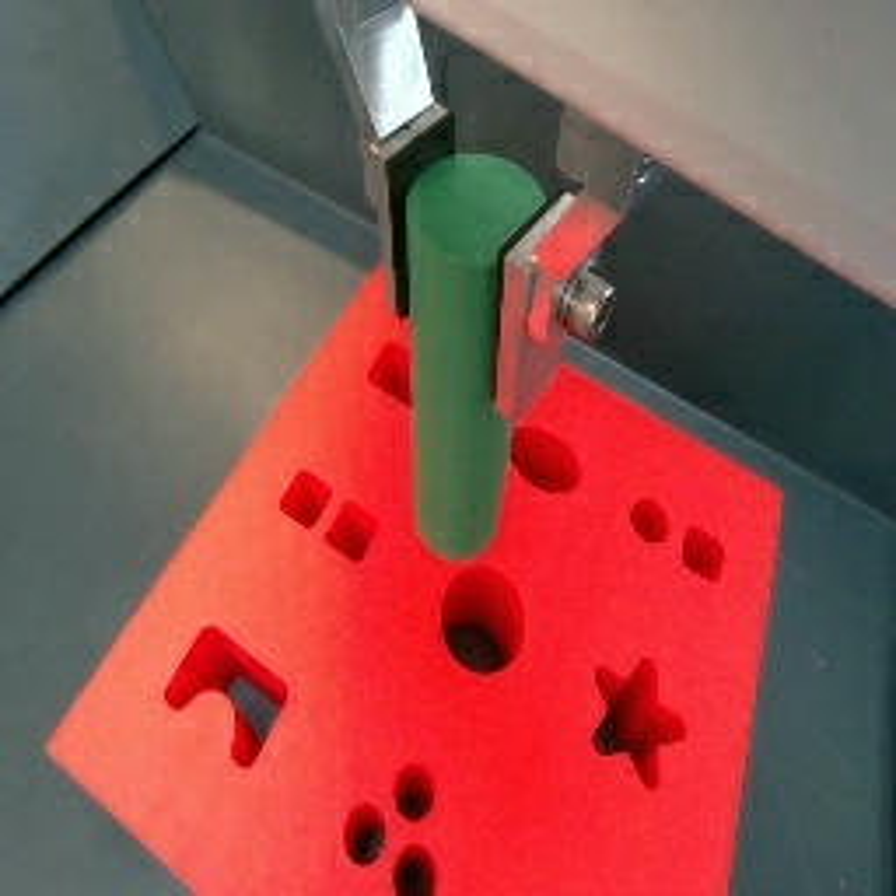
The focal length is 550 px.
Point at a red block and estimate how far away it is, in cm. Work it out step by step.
Pixel: (292, 708)
Endpoints: (199, 522), (734, 834)
Size in the image = √((734 - 199)² + (834 - 522)²) = 619 px
Real size ≈ 22.9 cm
Distance = focal length × real size / size in the image = 550 × 22.9 / 619 = 20.3 cm
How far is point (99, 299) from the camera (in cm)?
35.2
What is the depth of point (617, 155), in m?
0.098
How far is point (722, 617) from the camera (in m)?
0.232
